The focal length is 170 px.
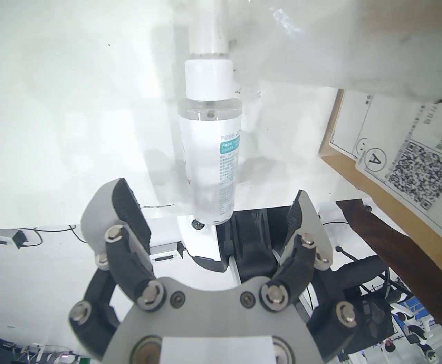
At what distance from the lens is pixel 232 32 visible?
0.094 meters

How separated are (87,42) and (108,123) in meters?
0.049

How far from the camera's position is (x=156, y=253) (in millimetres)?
1198

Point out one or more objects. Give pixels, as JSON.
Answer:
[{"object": "clear bottle", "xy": [211, 151]}]

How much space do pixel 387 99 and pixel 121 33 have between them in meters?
0.156

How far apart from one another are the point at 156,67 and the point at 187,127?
4.6cm

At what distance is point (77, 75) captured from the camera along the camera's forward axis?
0.317 ft

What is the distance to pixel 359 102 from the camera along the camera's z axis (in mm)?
103

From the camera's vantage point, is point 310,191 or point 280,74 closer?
point 280,74

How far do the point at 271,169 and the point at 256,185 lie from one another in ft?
0.074

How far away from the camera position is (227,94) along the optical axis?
89mm

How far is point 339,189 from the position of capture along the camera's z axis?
0.617 ft

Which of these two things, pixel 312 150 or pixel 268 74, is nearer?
pixel 268 74

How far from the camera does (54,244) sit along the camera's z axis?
107.2cm

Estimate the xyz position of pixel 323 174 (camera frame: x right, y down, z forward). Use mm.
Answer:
(114, -10, 171)

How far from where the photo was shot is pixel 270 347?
0.152 ft

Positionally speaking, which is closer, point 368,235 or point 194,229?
point 194,229

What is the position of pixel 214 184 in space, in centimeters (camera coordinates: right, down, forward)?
(0.0, 0.1, 11.5)
